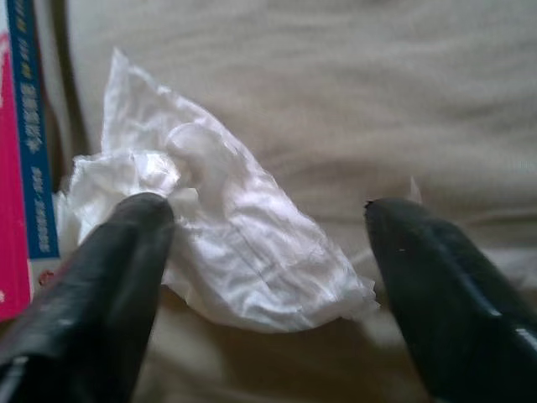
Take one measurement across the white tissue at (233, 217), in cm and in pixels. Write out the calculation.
Physical size ≈ 9.8 cm
Edges: (97, 155), (355, 272)
Size in the image = √((355 - 97)² + (272 - 155)²) = 283 px
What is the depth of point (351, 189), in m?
0.120
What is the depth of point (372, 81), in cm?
12.9
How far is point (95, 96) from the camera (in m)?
0.140
